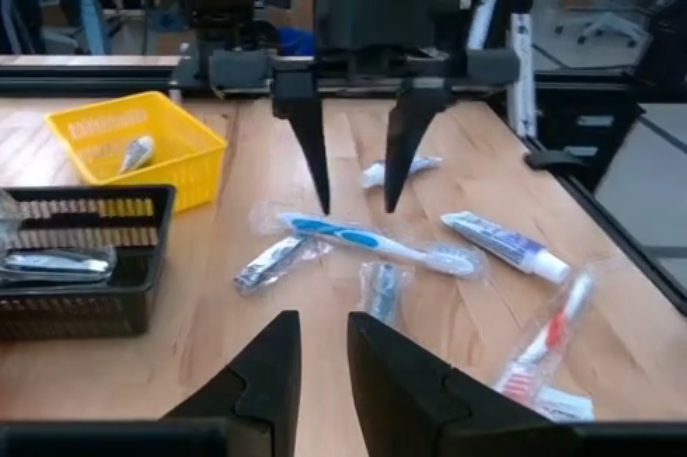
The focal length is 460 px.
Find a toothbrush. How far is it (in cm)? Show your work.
Pixel: (446, 258)
Edge pixels: (277, 216), (479, 266)
Size in pixels = √((479 − 277)² + (266 − 216)²) = 208 px
Actual size ≈ 16.0 cm
Depth = focal length × actual size ÷ size in pixels = 460 × 16.0 ÷ 208 = 35.4 cm
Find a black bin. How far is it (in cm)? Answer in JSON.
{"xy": [117, 216], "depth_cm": 33.3}
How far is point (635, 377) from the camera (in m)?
0.27
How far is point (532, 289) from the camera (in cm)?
32.6
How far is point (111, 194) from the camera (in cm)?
32.5
